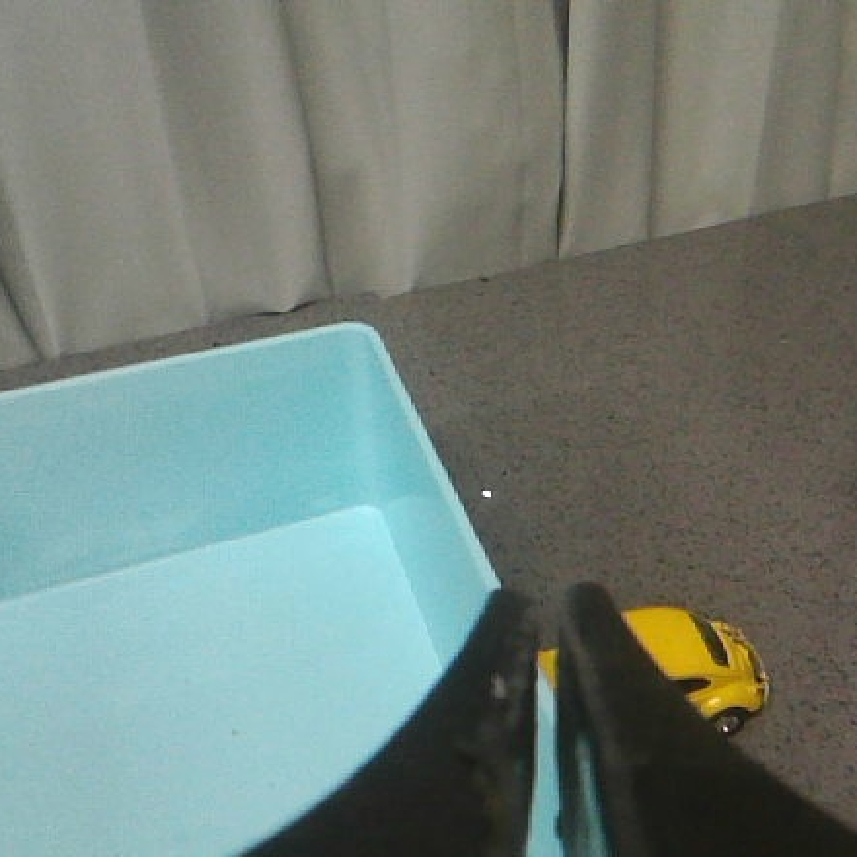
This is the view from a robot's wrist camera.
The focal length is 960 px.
Q: How much does the wrist need to advance for the fingertips to be even with the yellow beetle near [706, 657]? Report lengths in inches.
A: 8.6 in
Q: how much left or right till im lined up with the yellow beetle near [706, 657]
Report lengths in inches.
A: right 2.6 in
